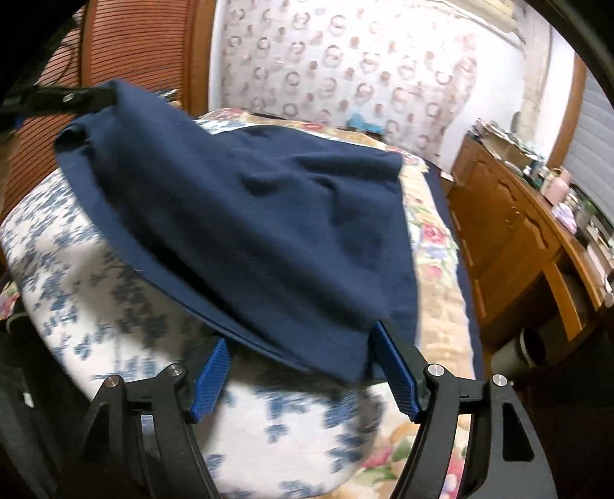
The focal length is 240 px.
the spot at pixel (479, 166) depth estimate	130.8 cm
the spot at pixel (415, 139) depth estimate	172.8 cm
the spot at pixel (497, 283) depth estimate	95.4 cm
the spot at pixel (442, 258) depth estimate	67.0 cm
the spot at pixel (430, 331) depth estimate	46.2 cm
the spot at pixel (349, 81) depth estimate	159.8 cm
